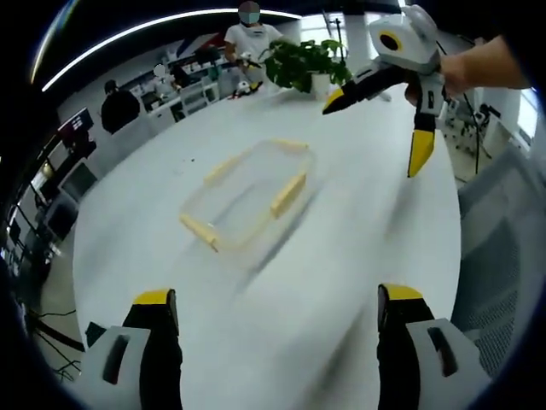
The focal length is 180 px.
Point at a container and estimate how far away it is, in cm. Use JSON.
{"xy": [247, 205], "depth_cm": 28.1}
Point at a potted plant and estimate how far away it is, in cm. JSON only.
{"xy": [304, 67], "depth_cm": 53.3}
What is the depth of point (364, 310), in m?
0.150
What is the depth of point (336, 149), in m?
0.357
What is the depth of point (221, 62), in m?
2.975
